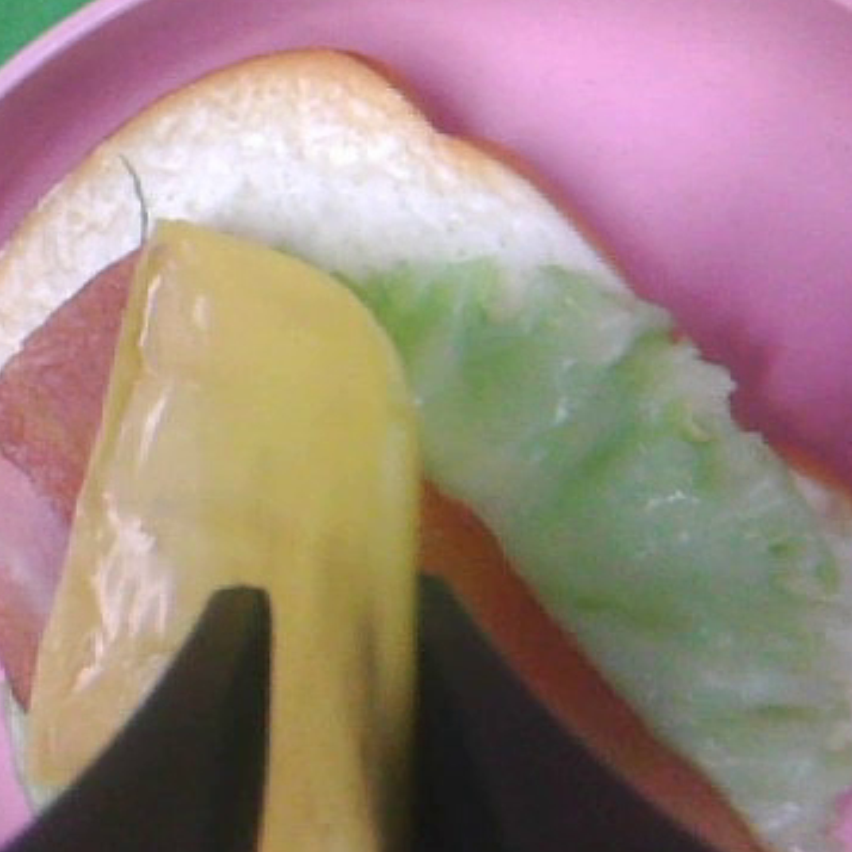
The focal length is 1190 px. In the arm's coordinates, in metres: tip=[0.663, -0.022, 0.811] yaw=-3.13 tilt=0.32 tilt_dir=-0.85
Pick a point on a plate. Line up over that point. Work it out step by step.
Plate: at (805, 170)
Spot straight below the gripper: (312, 672)
Gap right in the image ~ 0.057 m
Gap up in the image ~ 0.052 m
Image right, in the arm's axes = (cos(yaw), sin(yaw)) = (cos(-3.13), sin(-3.13)) = (-1.000, -0.012)
Image up, in the arm's axes = (-sin(yaw), cos(yaw)) = (0.012, -1.000)
Move = gap right * image right + gap up * image up = 0.057 * (-1.000, -0.012) + 0.052 * (0.012, -1.000) = (-0.056, -0.053) m
New position = tip + move = (0.663, -0.022) + (-0.056, -0.053) = (0.607, -0.075) m
Distance to move = sqrt((-0.056)**2 + (-0.053)**2) = 0.077 m
Lined up to begin with (within 0.02 m)? 0.077 >= 0.02, so no
